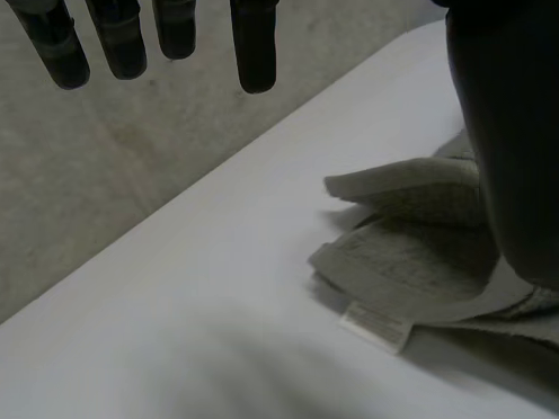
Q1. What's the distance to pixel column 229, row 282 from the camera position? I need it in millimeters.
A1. 369 millimeters or so.

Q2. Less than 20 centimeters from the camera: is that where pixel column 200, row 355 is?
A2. No

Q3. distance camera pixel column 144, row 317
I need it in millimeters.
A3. Its depth is about 380 millimeters.

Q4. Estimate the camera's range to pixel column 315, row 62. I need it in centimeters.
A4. It's about 78.1 centimeters away.

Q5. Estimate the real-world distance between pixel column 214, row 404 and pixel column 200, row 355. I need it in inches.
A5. Approximately 2.0 inches.

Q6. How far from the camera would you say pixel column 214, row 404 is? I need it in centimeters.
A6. The camera is 25.7 centimeters from pixel column 214, row 404.

